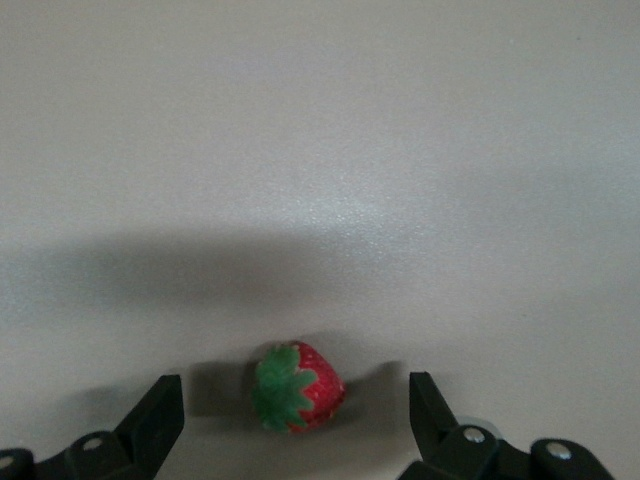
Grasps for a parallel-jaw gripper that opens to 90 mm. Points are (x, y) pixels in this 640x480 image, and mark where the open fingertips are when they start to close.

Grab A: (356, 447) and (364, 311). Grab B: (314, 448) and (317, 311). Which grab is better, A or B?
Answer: B

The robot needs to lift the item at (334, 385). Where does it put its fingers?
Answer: [[225, 388], [365, 368]]

